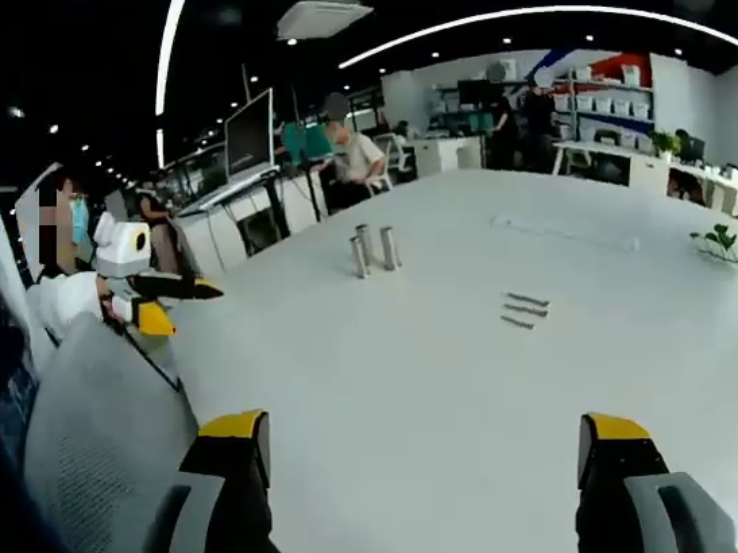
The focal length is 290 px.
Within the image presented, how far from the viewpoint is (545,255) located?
0.336m

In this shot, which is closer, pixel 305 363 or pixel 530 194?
pixel 305 363

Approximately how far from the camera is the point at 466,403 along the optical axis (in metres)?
0.191

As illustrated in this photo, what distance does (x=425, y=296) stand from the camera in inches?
12.62

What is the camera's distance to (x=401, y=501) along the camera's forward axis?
13.9 cm

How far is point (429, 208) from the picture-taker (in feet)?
1.787

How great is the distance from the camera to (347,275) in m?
0.391

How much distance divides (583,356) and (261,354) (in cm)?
32.2

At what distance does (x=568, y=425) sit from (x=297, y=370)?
0.241 meters

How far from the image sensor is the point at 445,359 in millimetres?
236

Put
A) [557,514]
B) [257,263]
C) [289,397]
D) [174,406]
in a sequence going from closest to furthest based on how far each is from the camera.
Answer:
[557,514] → [289,397] → [174,406] → [257,263]

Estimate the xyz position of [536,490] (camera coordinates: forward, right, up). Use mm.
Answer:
(116, 97, -131)

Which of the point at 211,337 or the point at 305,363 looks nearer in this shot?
the point at 305,363

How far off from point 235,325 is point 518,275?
0.366 metres

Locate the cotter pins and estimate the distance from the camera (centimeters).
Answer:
(526, 309), 26.1 centimeters

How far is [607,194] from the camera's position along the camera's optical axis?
0.506 metres

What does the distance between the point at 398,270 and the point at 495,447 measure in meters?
0.261

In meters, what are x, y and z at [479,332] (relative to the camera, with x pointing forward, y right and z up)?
(0.252, 0.103, -0.053)
